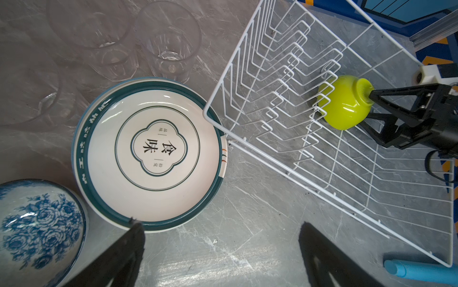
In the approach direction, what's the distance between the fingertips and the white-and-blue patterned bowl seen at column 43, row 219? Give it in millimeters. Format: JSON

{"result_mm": 85}

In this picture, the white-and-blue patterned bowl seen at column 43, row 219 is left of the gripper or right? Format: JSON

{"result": "left"}

